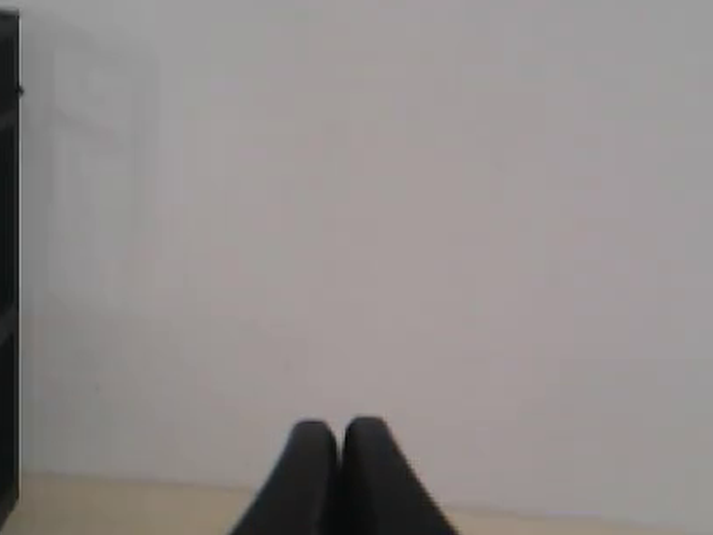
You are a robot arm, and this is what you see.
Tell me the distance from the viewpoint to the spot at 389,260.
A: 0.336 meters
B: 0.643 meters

B

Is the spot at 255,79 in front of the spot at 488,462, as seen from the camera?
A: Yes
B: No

A

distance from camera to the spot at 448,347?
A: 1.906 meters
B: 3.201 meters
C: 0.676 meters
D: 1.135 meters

C

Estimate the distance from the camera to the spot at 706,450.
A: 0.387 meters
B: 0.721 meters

B

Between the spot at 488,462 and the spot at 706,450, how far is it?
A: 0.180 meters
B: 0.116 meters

A

